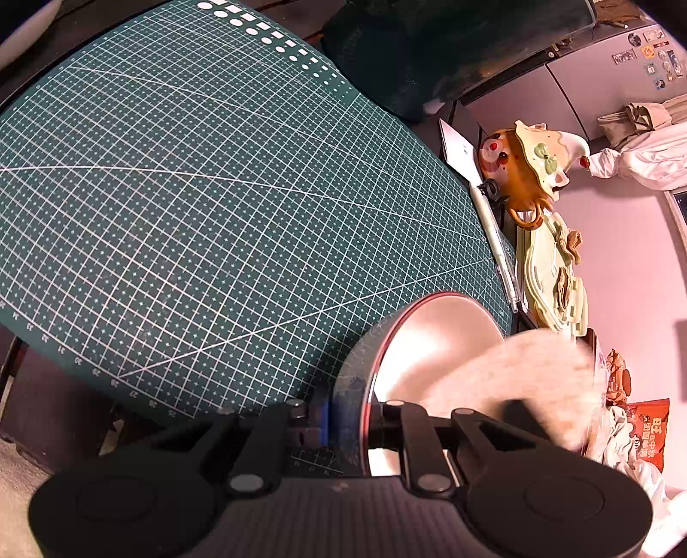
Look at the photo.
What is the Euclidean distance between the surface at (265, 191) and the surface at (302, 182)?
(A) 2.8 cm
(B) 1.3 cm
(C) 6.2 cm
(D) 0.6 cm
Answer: (A) 2.8 cm
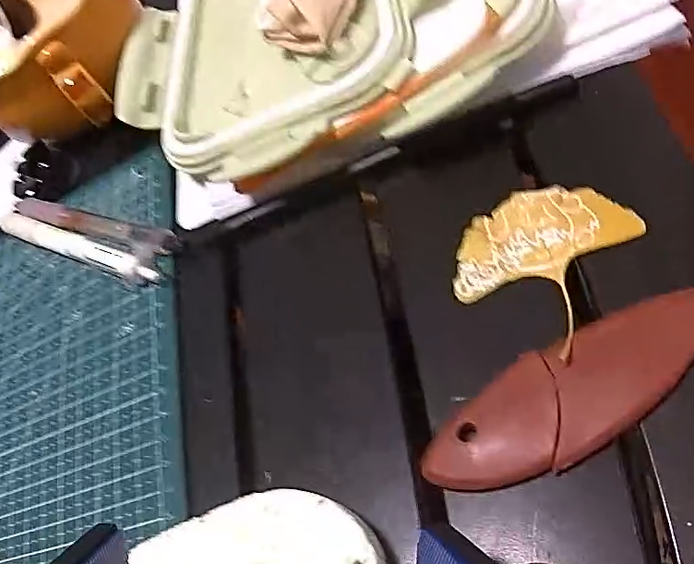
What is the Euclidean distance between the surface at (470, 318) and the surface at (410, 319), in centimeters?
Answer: 2.0 cm
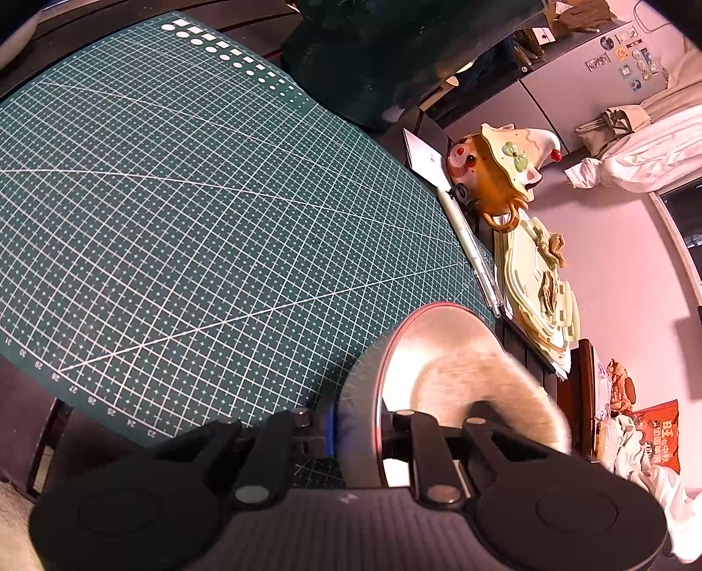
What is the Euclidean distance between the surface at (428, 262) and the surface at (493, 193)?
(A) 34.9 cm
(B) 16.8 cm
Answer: (B) 16.8 cm
